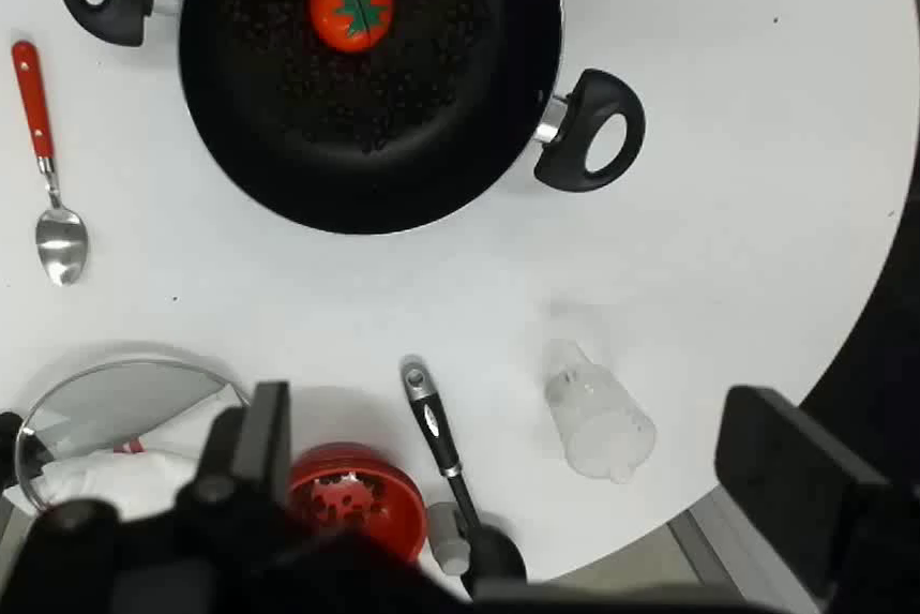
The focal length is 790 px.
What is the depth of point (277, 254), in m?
0.667
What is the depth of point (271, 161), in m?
0.586
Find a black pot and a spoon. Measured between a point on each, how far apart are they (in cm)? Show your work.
Black pot: pixel (350, 183), depth: about 60.1 cm
Spoon: pixel (60, 231), depth: about 64.6 cm
Difference in the image plane: about 24.1 cm
Depth difference = 64.6 - 60.1 = 4.5 cm
Distance = sqrt(difference in the image plane^2 + depth difference^2) = sqrt(24.1^2 + 4.5^2) = 24.5 cm
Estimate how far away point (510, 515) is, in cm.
82.6
